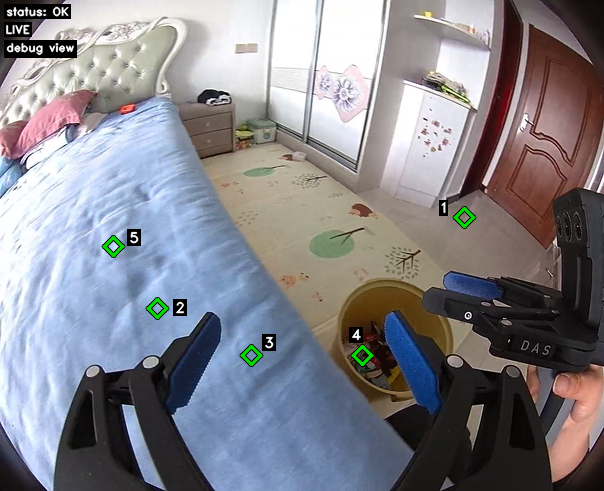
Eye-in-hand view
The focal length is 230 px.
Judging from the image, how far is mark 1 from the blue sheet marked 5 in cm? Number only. 184.1
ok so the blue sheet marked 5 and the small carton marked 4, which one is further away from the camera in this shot small carton
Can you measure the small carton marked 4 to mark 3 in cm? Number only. 56.9
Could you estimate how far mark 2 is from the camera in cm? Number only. 17.0
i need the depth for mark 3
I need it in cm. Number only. 15.3
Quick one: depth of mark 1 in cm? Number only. 137.9
